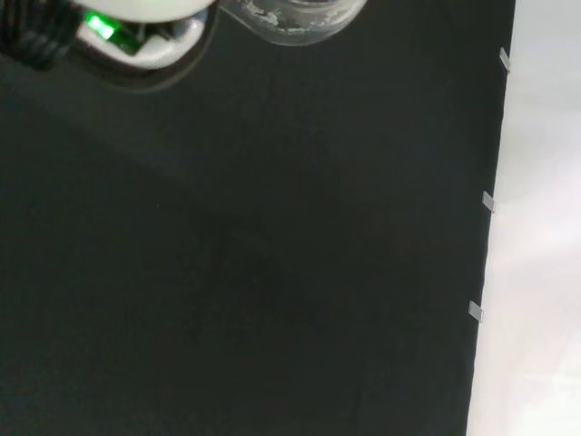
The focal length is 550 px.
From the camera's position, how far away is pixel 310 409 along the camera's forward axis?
476 millimetres

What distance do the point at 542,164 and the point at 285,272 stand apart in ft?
1.604

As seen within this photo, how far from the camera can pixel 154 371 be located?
35.5 centimetres

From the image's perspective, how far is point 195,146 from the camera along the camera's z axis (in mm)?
387

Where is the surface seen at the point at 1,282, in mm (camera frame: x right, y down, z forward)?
(-149, 32, 285)

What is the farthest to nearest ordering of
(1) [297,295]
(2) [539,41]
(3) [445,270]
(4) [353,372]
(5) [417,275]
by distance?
1. (2) [539,41]
2. (3) [445,270]
3. (5) [417,275]
4. (4) [353,372]
5. (1) [297,295]

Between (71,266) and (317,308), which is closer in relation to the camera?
(71,266)

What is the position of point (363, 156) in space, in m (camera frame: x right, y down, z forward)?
(0.071, -0.063, 0.556)

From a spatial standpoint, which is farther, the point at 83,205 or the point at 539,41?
the point at 539,41

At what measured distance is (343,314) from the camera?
518 mm

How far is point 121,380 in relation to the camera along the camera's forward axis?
0.336 m

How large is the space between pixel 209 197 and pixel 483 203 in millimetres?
517

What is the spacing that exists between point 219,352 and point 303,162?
0.587ft

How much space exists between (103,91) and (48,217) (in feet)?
0.274

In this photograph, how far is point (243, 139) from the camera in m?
0.425

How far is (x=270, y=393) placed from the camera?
43.7 centimetres

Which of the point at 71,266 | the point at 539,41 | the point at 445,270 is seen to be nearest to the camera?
the point at 71,266

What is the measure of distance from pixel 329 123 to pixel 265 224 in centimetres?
13.1

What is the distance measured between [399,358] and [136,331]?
33.6 centimetres

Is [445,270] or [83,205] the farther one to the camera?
[445,270]

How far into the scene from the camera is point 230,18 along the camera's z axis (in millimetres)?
419

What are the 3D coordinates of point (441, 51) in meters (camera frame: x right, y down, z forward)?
(0.187, -0.212, 0.706)

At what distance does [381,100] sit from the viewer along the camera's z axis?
0.587 meters
